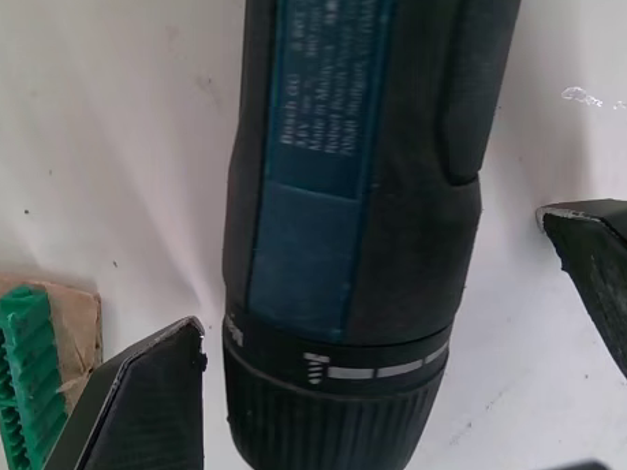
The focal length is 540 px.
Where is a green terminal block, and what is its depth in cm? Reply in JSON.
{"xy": [15, 331], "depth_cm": 11.4}
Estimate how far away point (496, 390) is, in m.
0.116
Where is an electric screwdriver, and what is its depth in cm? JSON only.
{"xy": [380, 30], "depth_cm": 6.6}
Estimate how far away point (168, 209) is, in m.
0.113
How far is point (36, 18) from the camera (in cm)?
10.0
